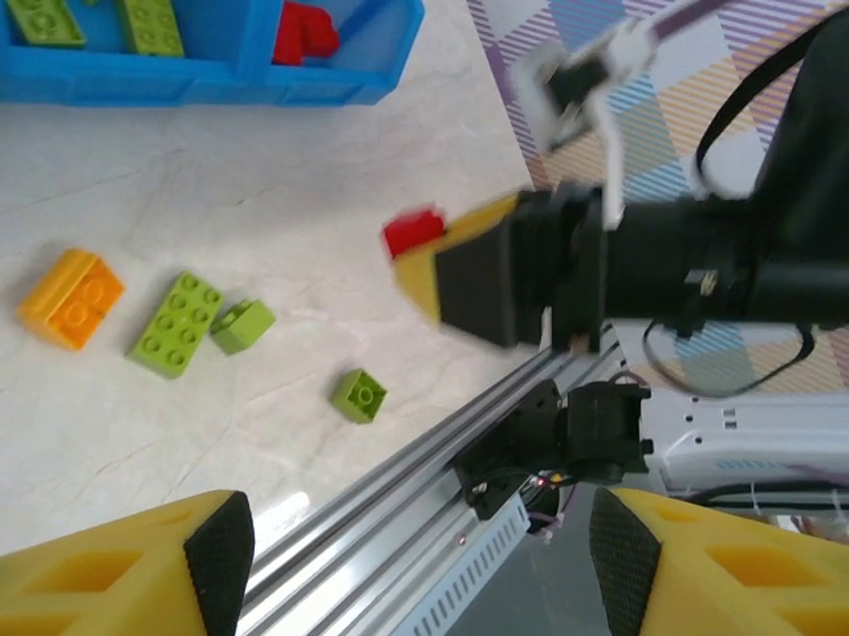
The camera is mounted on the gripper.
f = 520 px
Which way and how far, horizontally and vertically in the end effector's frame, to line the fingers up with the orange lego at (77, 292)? left 18.6 cm, down 3.8 cm
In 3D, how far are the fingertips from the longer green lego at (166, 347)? 27.3 cm
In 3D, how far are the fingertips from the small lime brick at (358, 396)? 31.9 cm
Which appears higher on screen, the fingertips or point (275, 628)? the fingertips
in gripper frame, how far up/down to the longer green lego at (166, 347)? down 8.2 cm
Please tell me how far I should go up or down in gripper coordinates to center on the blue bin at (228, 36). up 9.1 cm
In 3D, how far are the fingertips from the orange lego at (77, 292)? 27.1 cm
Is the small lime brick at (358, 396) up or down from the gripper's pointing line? down
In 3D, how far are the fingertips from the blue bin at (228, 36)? 35.7 cm
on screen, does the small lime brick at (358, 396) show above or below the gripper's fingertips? above
